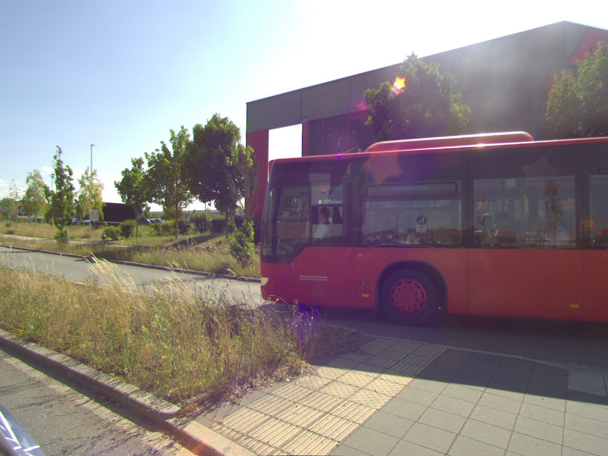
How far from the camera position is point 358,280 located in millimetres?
6141

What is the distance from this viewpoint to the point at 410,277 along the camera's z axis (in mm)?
5920

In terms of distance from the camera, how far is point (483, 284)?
5554mm

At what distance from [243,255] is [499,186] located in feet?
29.2

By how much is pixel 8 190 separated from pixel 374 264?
62.7 meters

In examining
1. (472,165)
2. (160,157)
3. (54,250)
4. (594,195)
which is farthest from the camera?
(160,157)

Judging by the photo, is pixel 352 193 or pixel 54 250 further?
pixel 54 250

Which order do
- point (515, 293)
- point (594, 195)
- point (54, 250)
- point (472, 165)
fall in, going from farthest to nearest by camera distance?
1. point (54, 250)
2. point (594, 195)
3. point (472, 165)
4. point (515, 293)

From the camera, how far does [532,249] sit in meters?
5.47

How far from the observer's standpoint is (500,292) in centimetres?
555

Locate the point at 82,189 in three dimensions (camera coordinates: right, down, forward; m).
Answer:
(-20.99, -3.50, 35.80)

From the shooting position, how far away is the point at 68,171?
23.0 meters

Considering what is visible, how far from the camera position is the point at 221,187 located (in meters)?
24.5

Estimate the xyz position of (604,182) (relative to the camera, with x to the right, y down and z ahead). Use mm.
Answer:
(5625, -831, 7136)

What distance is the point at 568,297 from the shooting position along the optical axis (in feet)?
17.5

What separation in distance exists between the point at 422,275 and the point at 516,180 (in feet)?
10.2

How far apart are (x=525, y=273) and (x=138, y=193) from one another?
30.0 metres

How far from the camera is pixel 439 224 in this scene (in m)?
6.04

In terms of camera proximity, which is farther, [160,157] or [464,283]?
[160,157]

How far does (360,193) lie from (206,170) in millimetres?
17480

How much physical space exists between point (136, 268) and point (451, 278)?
13.5m

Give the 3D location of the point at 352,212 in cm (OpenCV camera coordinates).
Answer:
(86, -27, 666)

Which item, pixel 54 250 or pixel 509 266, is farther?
pixel 54 250
